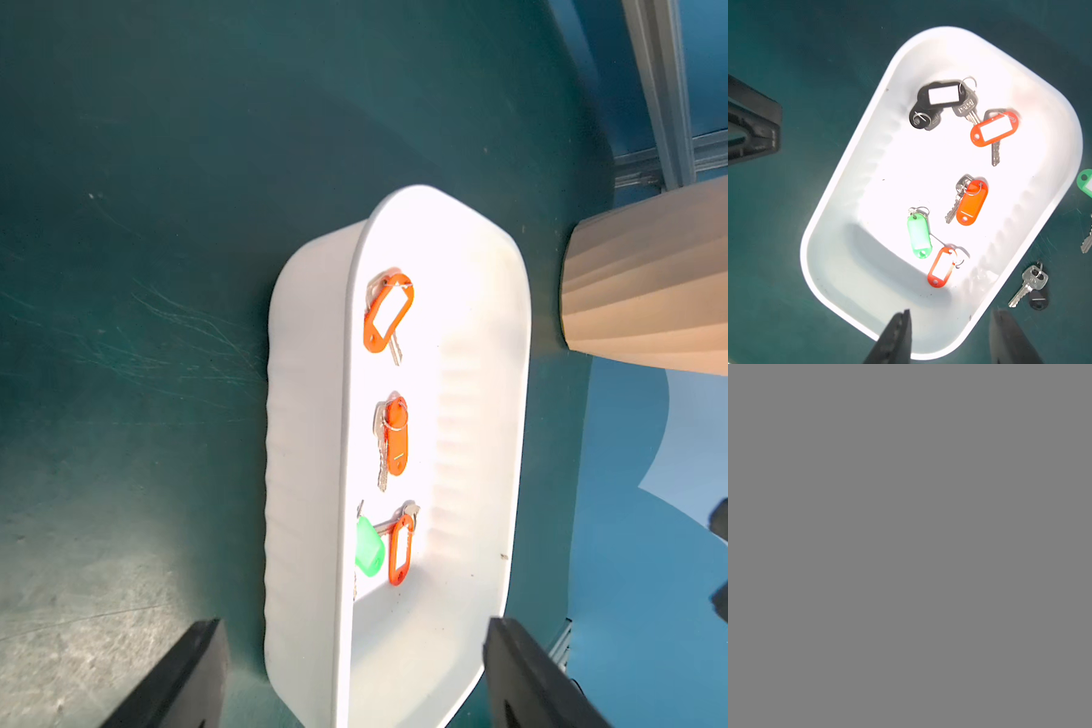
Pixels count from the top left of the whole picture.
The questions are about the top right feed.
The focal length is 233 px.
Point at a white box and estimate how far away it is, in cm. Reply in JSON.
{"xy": [844, 201], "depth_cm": 22.6}
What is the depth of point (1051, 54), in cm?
23.0
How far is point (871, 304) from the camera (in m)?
0.22
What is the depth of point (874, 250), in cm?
26.6
